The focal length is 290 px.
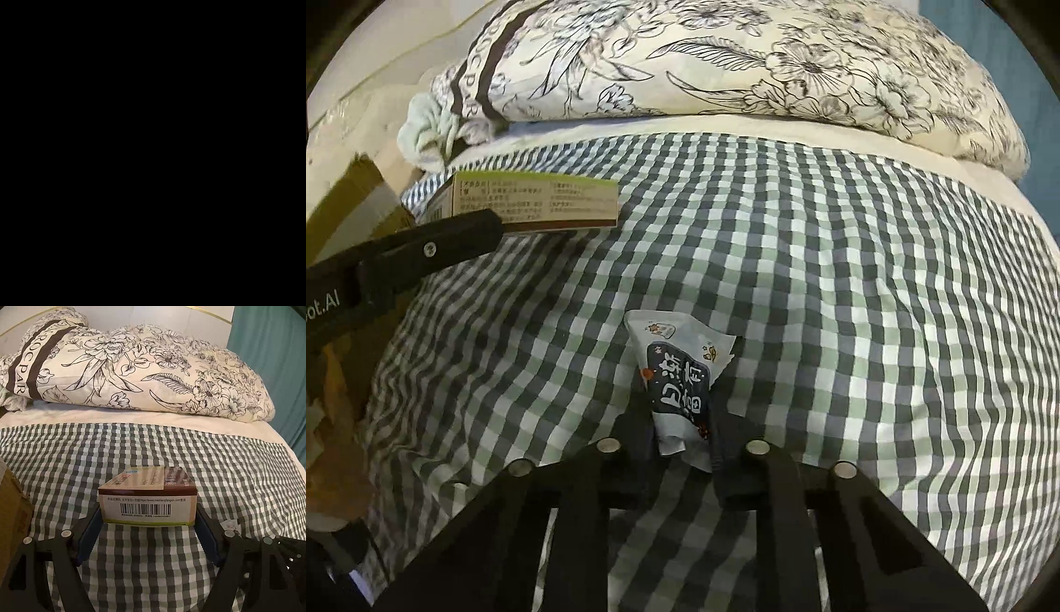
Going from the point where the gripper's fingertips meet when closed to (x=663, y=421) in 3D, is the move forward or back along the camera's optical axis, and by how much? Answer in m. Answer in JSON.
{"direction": "back", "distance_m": 0.035}

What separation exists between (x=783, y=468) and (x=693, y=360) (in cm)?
6.0

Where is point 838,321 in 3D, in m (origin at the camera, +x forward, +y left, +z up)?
(0.134, -0.079, -0.003)

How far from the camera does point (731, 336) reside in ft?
0.433

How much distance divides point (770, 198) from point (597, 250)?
0.411 feet

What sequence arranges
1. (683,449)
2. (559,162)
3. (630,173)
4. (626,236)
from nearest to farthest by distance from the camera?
(683,449), (626,236), (630,173), (559,162)

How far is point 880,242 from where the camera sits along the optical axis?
15.3cm

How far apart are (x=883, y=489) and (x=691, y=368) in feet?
0.332

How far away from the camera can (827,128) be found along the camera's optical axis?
0.256 m

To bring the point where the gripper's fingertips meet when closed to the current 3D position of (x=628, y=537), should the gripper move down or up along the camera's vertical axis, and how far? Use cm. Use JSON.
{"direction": "down", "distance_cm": 5.1}

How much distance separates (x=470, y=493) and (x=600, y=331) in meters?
0.118

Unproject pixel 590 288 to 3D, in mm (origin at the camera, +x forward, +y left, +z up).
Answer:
(167, 55, 17)

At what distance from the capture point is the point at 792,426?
0.112 metres

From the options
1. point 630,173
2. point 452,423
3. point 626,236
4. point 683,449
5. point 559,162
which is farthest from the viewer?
point 559,162

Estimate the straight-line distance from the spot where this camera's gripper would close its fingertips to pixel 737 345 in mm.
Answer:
35

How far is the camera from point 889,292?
0.134 m

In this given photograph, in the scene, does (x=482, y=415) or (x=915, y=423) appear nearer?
(x=915, y=423)

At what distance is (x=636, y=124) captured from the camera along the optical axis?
30.1cm

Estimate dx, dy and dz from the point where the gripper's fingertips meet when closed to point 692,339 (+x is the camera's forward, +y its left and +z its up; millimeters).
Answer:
(-5, -3, 27)

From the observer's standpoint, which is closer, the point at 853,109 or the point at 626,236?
the point at 626,236

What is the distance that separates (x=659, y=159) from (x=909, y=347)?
9.70 inches

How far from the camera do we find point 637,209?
20.1 centimetres

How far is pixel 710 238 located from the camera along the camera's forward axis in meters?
0.175

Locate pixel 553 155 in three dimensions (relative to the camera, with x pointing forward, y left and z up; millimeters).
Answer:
(286, 155, 194)

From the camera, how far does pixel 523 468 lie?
0.204 feet

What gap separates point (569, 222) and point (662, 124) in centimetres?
23.9
